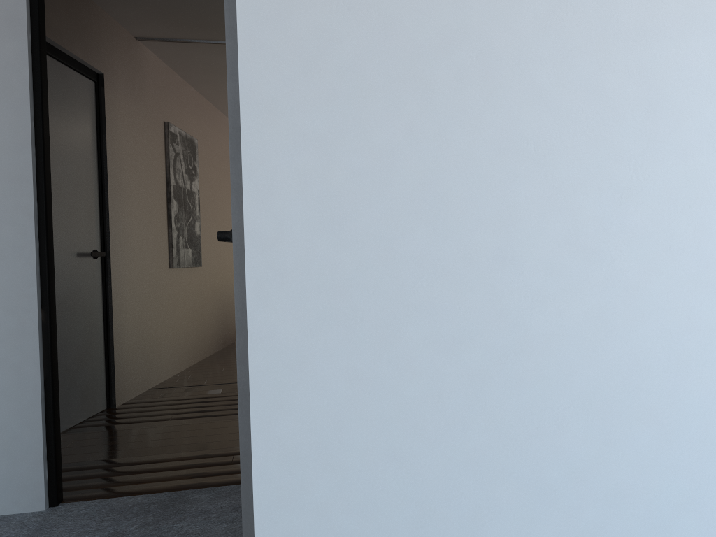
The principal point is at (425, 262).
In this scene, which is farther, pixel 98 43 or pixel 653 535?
pixel 98 43

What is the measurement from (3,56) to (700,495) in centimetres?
259

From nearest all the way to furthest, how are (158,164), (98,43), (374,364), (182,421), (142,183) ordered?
(374,364)
(182,421)
(98,43)
(142,183)
(158,164)

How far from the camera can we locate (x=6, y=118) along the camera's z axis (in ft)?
7.32

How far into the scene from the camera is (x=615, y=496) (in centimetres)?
103

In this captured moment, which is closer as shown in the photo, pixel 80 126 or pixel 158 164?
pixel 80 126

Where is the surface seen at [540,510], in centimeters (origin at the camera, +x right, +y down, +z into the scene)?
(19, 41, 102)

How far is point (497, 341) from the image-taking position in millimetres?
1014

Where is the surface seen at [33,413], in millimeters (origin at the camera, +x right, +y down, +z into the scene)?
(-1436, 554, 2254)

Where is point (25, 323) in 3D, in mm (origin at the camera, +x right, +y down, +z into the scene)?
(-1461, 223, 2245)

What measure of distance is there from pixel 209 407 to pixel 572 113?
339cm

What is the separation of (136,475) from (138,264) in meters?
2.04

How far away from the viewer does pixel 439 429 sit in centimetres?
101

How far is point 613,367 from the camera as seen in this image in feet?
3.37

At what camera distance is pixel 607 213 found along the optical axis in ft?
3.36

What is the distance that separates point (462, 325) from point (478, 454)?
0.71 feet

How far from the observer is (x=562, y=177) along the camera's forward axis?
1020 mm

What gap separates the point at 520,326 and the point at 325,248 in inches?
13.5

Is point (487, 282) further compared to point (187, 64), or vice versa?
point (187, 64)

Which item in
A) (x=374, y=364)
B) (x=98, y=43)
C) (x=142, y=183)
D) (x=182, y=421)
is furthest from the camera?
(x=142, y=183)

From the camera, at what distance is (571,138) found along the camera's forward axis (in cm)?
102

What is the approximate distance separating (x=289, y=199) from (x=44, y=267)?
176 cm

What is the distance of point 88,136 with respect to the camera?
12.2ft
